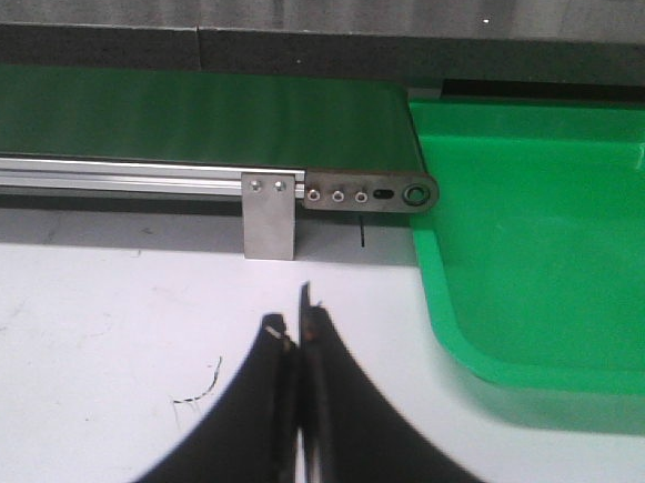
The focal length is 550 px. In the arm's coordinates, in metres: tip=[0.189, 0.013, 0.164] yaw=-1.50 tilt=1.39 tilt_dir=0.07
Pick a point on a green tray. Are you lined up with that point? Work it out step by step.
Green tray: pixel (530, 244)
Spot straight below the gripper: below the picture
Error right in the picture: about 0.165 m
Error up in the picture: about 0.231 m
Picture right, in the arm's axes = (cos(yaw), sin(yaw)) = (cos(-1.50), sin(-1.50)) = (0.071, -0.997)
Picture up, in the arm's axes = (-sin(yaw), cos(yaw)) = (0.997, 0.071)
Move = error right * picture right + error up * picture up = 0.165 * (0.071, -0.997) + 0.231 * (0.997, 0.071) = (0.242, -0.148) m
New position = tip + move = (0.189, 0.013) + (0.242, -0.148) = (0.431, -0.135) m
Length of the move = sqrt(0.242^2 + (-0.148)^2) = 0.284 m
Lined up (within 0.02 m)? 0.284 >= 0.02, so no
